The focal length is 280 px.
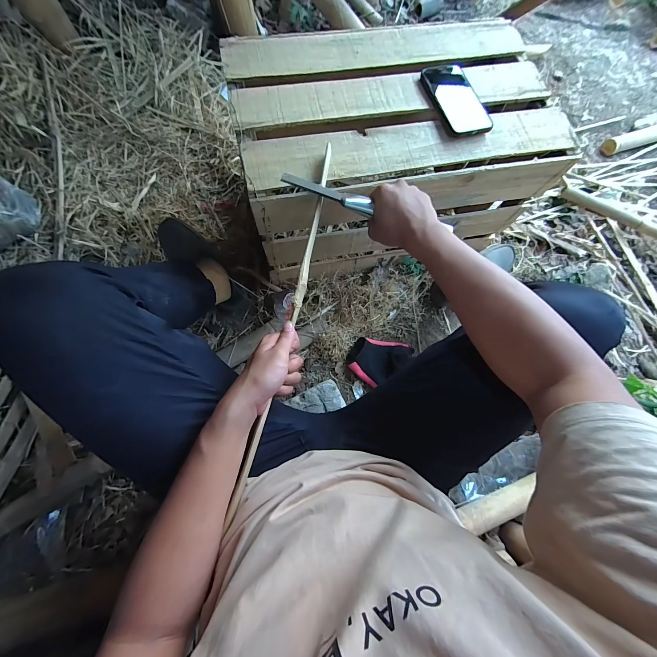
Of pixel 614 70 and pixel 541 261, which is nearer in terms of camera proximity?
pixel 541 261

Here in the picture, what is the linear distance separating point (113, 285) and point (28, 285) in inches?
2.71

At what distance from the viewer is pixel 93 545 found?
0.56 m

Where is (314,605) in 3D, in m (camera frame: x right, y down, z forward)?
(-0.011, 0.217, 0.220)

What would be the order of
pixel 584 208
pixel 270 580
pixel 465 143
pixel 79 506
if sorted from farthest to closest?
pixel 584 208
pixel 79 506
pixel 465 143
pixel 270 580

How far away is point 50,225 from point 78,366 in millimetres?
720

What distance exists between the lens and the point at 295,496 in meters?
0.31

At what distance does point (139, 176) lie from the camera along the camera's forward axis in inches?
32.02

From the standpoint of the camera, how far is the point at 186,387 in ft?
1.10

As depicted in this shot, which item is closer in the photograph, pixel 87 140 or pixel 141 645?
pixel 141 645

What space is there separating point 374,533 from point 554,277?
0.91m

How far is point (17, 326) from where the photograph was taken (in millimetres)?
278

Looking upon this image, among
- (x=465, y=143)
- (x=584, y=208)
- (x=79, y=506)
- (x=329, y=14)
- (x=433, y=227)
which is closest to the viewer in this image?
(x=433, y=227)

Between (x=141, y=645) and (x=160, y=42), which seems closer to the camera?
(x=141, y=645)

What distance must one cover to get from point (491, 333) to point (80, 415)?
45.3cm

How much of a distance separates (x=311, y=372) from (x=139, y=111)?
0.93 metres

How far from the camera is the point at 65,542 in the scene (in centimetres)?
55.5

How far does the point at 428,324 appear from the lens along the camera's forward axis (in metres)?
0.77

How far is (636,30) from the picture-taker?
1.27m

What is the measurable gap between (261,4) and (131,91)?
0.67 m

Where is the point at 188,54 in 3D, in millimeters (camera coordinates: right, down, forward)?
(-445, -870, 891)

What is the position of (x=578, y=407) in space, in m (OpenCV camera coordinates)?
(0.206, 0.065, 0.230)

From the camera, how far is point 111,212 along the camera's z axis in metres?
0.74
